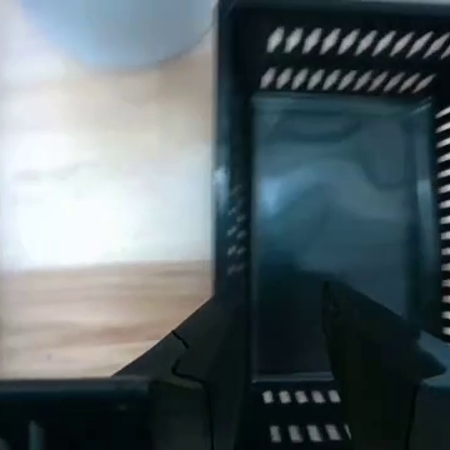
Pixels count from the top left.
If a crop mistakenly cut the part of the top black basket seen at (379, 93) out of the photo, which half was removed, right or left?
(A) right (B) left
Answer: (A)
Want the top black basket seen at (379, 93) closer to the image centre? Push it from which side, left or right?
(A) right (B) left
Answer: (A)
